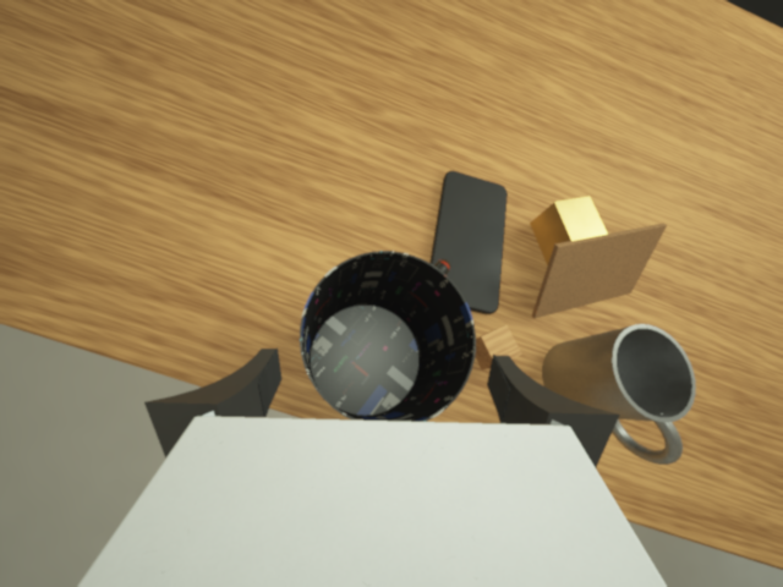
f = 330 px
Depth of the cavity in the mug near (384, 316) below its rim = 110 mm
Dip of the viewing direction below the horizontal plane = 69 deg
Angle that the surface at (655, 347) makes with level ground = 90 deg
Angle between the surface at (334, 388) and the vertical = 90 deg
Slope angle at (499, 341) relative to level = 0 deg
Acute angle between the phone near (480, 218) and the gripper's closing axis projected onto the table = 81 deg
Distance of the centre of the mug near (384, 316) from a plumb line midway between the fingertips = 20 mm
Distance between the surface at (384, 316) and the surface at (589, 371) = 166 mm
